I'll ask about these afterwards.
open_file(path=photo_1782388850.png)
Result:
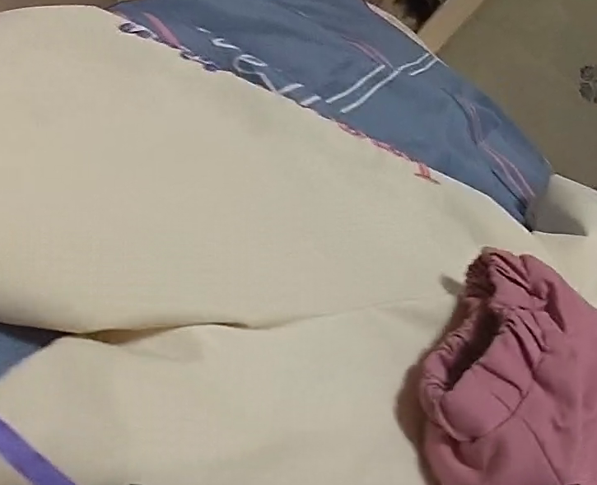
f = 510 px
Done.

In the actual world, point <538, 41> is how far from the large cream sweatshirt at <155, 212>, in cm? 90.7
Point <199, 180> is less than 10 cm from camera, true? no
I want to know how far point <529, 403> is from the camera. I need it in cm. 16.8
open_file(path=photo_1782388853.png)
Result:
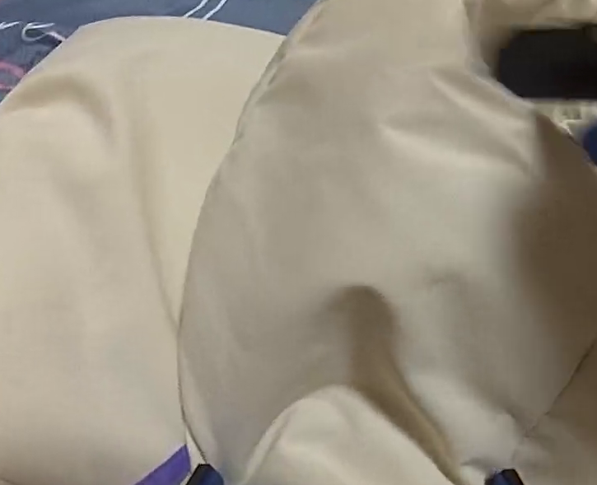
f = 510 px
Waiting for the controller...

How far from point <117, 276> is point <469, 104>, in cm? 10.0
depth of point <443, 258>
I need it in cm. 10.3
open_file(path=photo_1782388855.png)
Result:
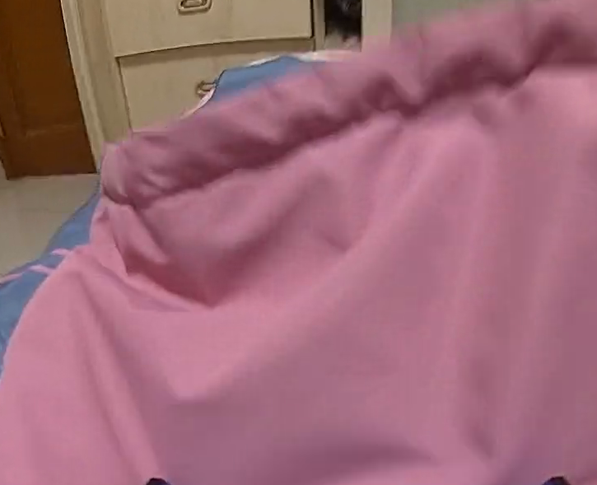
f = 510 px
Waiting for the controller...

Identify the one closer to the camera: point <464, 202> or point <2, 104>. point <464, 202>
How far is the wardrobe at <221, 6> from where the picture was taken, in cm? 94.6
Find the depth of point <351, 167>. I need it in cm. 13.2
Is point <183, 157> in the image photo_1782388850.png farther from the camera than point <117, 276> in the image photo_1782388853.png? yes
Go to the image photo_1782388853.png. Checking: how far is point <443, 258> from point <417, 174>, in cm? 1.9
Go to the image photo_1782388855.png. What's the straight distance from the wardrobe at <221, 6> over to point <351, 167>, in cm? 95.3
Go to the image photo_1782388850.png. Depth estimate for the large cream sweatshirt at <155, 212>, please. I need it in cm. 18.0
